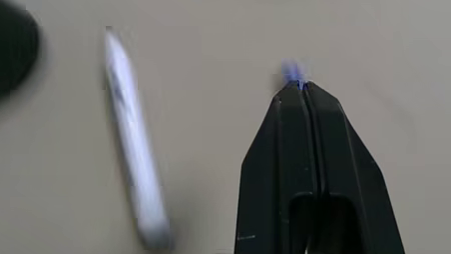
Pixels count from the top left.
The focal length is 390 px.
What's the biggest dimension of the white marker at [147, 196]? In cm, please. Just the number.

12.7

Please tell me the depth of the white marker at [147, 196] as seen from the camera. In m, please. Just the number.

0.205

